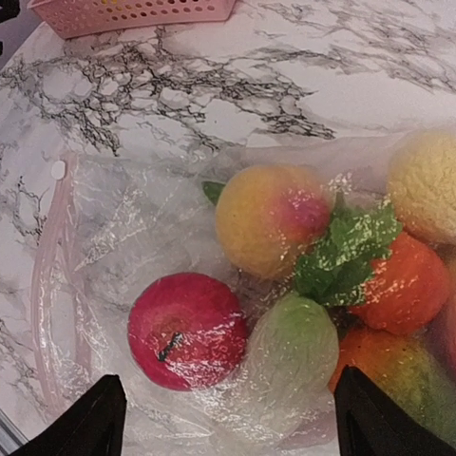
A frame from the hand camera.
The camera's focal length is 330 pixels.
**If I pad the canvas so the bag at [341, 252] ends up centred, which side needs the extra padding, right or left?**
right

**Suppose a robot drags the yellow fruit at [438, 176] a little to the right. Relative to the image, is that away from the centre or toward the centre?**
away from the centre

